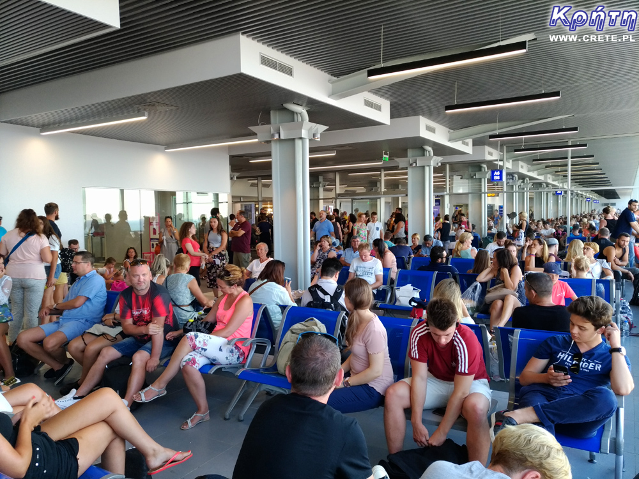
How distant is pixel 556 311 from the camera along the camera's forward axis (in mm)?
3604

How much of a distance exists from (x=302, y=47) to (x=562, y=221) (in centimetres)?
1797

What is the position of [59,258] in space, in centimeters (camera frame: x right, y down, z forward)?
(-409, 31, 748)

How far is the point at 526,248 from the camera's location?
6820mm

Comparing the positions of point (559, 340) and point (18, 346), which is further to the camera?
point (18, 346)

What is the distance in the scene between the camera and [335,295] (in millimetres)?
4863

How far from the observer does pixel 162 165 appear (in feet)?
40.8

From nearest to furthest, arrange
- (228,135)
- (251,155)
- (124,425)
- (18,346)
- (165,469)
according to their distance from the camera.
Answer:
(124,425) → (165,469) → (18,346) → (228,135) → (251,155)

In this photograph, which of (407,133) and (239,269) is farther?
(407,133)

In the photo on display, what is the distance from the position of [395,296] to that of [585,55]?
465 centimetres

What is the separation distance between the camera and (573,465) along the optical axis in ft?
9.91

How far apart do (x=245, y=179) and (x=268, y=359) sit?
21701 mm

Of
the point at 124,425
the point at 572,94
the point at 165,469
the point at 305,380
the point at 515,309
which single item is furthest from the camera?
the point at 572,94

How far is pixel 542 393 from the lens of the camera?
2.82 m

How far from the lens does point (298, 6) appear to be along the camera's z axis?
517 centimetres

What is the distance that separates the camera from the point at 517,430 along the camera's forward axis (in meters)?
1.60

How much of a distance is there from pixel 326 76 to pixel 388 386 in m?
5.84

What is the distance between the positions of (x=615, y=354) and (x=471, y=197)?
60.5 feet

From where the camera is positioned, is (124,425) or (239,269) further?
(239,269)

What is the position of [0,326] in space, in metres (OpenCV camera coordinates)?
(-3.04, 0.83, 4.54)

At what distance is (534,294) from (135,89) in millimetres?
5828

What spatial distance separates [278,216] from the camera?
827cm

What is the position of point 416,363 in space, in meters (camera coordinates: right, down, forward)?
(0.59, 0.76, 2.92)
